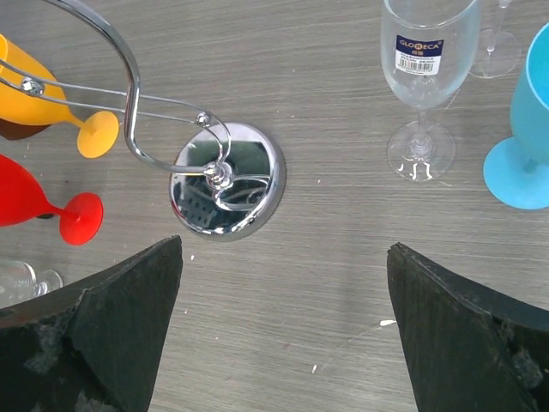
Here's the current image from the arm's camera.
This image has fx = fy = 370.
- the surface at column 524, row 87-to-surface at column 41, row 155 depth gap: 37.0 cm.
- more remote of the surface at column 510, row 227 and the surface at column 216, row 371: The surface at column 216, row 371.
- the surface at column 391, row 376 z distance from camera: 33.7 cm.
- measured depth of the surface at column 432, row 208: 36.5 cm.
